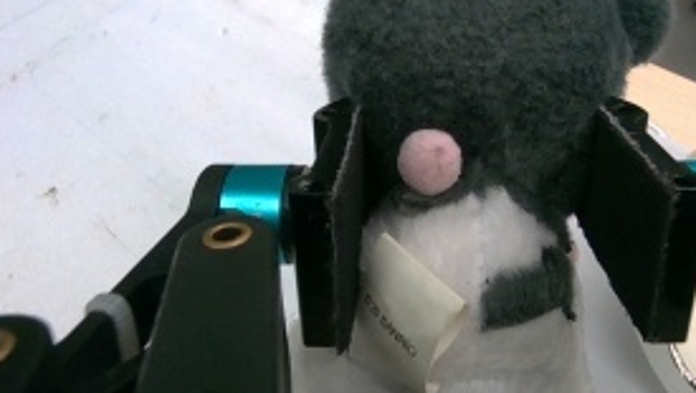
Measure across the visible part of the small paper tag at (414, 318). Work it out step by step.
Actual span ≈ 1.6 cm
Opposite edges: (360, 297), (457, 335)
Span in pixels = sqrt((457 - 360)^2 + (335 - 297)^2) = 104 px
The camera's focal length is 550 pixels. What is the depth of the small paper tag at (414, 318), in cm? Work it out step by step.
Distance from the camera = focal length * actual span / span in pixels = 550 * 1.6 / 104 = 8.5 cm
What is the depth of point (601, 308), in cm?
25.8
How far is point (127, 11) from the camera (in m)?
0.420
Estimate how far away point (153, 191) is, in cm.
31.3
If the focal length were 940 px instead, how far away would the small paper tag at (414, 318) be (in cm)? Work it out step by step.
Distance from the camera = focal length * actual span / span in pixels = 940 * 1.6 / 104 = 14.5 cm
